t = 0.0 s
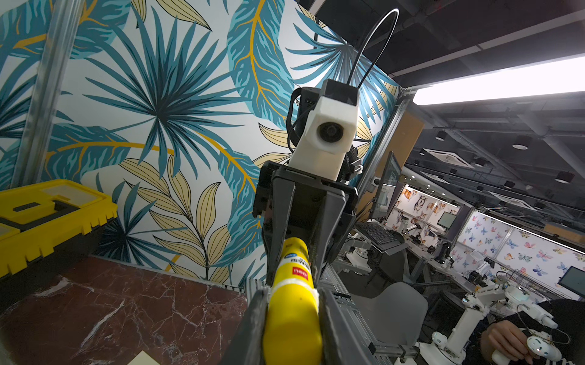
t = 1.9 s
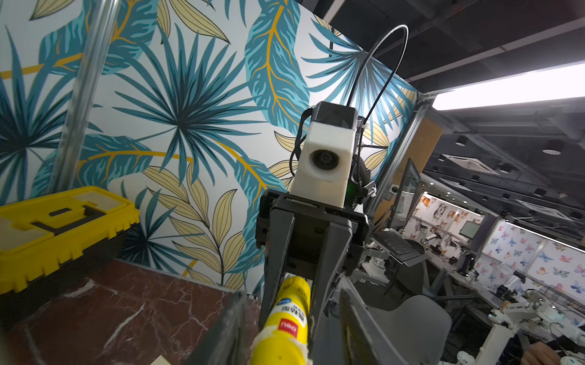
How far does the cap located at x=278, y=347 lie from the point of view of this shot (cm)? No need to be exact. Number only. 9
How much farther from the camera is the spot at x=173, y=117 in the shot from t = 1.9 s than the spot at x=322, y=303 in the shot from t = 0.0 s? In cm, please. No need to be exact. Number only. 58
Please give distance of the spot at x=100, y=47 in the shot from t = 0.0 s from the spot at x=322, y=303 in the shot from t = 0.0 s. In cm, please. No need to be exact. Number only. 83
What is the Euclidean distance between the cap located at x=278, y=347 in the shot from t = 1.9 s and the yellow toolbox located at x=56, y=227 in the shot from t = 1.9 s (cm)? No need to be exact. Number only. 63
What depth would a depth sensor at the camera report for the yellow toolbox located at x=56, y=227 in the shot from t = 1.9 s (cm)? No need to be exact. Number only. 46
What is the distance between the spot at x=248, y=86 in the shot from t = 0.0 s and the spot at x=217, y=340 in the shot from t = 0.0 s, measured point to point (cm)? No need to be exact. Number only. 73
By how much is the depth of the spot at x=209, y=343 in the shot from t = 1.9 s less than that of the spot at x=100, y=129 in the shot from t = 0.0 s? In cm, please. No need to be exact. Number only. 55
